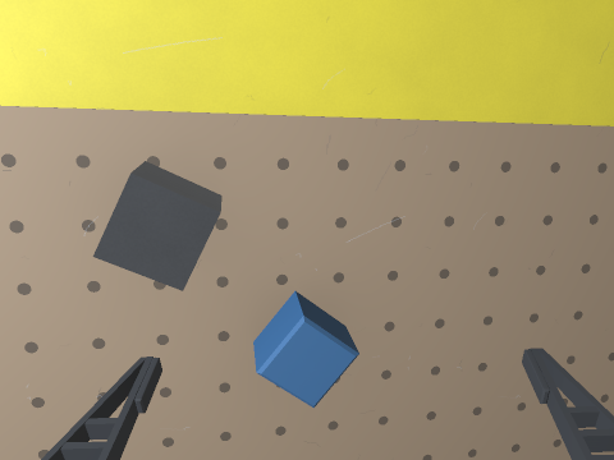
### Please determine how far apart point (398,107) and the cube @ (303,350) are. I need it in cm. Just the number.
9.8

### How far is the cube @ (303,350) from where the picture was taken? I need it in cm. Just the number.
18.5

### Compute the depth of point (285,329) in camera coordinates. I need it in cm. Just the number.
18.9

### How far is it from point (132,96) over to point (216,113)? I need it in cm. Just the number.
2.8

### the depth at point (330,187)? I need it in cm. Just the number.
19.9

### From this vantage point, how far off is point (390,50)? I need it in cm. Just the number.
19.1

### Give me the range from the camera to point (398,107). I need it in cm. Just the number.
19.7

### From this vantage point, how far off is point (326,254)? I need it in cm. Just the number.
20.6

